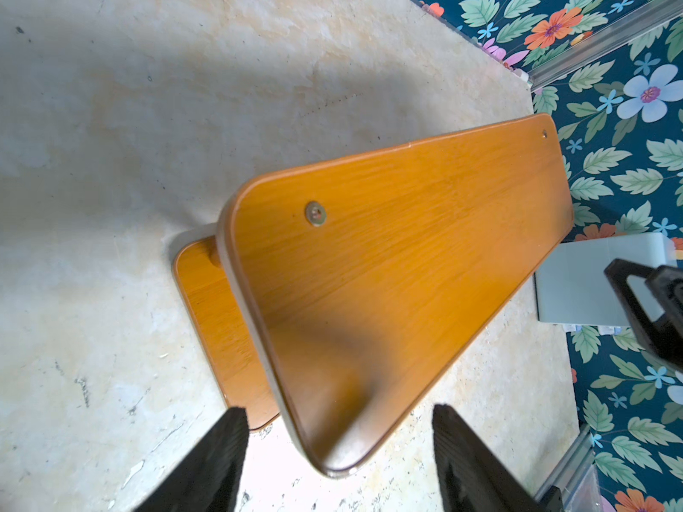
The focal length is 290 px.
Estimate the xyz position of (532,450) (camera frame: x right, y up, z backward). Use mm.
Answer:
(321, -307, -473)

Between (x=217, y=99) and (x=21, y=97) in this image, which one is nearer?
(x=21, y=97)

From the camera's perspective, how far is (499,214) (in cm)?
17.9

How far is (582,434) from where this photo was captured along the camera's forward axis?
614mm

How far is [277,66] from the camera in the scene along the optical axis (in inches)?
10.42

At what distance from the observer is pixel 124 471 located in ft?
0.57

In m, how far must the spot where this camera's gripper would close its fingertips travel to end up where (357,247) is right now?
0.06

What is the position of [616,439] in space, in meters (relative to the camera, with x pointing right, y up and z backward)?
(0.590, -0.367, -0.599)

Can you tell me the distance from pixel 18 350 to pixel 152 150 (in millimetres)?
131

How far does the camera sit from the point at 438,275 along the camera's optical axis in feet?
0.44

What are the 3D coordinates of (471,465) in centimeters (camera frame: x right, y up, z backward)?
(3.2, -4.8, -7.0)

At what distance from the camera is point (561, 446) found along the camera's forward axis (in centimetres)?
54.5

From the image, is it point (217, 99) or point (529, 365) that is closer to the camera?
point (217, 99)

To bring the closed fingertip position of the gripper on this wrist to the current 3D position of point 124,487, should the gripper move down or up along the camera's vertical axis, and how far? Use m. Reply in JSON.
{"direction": "down", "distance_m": 0.080}

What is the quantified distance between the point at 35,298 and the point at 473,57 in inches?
24.54

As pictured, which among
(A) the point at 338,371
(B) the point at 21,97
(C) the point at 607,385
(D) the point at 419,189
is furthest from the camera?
(C) the point at 607,385

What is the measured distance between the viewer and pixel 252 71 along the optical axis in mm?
250

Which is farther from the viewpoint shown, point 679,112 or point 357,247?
point 679,112

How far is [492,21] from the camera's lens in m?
0.50

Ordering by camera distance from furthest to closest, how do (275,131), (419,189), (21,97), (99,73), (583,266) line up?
1. (583,266)
2. (275,131)
3. (99,73)
4. (21,97)
5. (419,189)

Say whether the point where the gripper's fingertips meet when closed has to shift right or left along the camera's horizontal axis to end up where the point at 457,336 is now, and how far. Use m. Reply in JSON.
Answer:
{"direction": "right", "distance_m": 0.056}

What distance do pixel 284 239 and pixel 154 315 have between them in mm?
153

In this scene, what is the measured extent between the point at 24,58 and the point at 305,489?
33.4 cm

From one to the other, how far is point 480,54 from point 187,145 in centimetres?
53.5

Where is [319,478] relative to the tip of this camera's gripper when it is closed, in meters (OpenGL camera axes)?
(-0.020, -0.129, -0.150)

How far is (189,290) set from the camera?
198 millimetres

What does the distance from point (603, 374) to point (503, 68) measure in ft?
2.10
